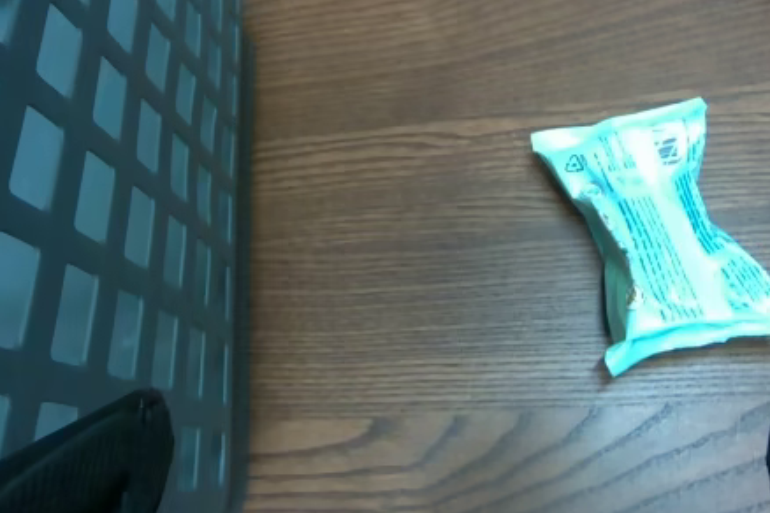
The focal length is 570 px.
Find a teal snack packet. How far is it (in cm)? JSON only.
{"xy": [693, 296], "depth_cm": 23.5}
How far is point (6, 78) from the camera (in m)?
0.14
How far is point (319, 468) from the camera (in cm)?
26.5
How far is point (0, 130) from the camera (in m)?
0.14
